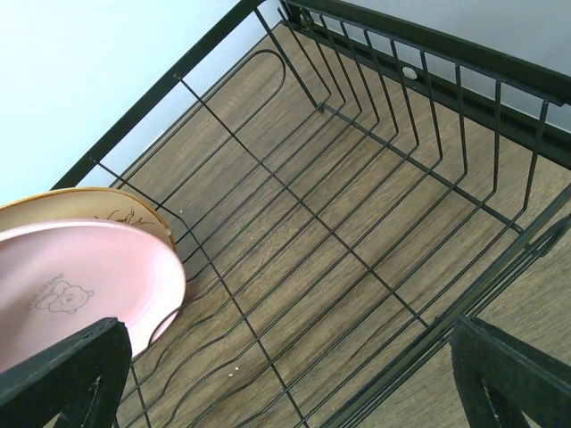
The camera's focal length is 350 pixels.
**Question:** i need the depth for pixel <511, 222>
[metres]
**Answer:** 0.272 metres

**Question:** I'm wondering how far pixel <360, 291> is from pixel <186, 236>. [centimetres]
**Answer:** 23.4 centimetres

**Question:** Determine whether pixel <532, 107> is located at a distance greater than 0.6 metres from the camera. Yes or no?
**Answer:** no

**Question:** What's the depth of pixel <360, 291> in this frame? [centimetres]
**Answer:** 31.1 centimetres

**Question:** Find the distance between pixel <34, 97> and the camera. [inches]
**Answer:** 18.6 inches

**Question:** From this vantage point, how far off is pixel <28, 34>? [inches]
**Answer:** 17.0 inches

